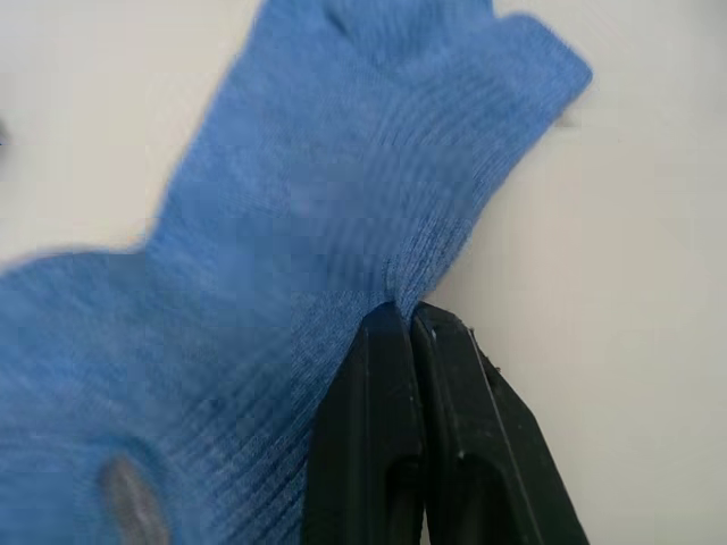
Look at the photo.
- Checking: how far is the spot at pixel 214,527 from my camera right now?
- around 7.0 cm
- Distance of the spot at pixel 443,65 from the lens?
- around 11.5 cm
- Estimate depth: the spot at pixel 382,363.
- around 7.0 cm
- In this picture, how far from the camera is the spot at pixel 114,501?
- around 7.6 cm
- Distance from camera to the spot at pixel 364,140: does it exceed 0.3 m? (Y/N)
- N
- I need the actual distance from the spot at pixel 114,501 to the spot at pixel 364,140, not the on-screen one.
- around 8.9 cm
